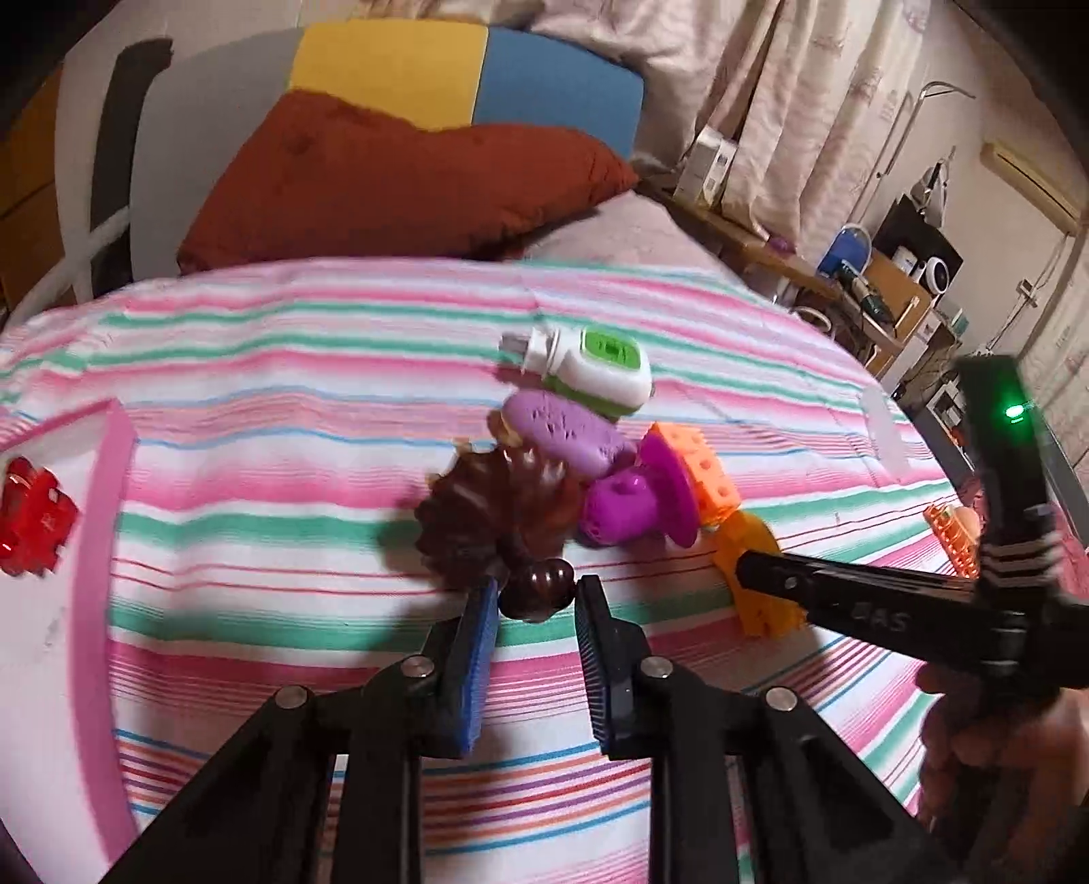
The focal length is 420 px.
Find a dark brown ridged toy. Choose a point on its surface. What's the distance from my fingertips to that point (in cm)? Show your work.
Where the fingertips would meet: at (534, 584), depth ≈ 13.1 cm
Dark brown ridged toy: at (501, 517), depth ≈ 13.8 cm
Forward = object depth − fingertip depth = 13.8 − 13.1 = 0.7 cm
Right of the fingertips ≈ -1.1 cm
Down from the fingertips ≈ -2.1 cm
Total distance = √(forward² + right² + down²) = √(0.7² + (-1.1)² + (-2.1)²) = 2.5 cm
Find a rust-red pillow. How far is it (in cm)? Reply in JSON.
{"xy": [331, 176], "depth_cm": 31.5}
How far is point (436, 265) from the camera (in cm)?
33.4
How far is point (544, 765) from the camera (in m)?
0.125
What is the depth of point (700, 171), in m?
0.825
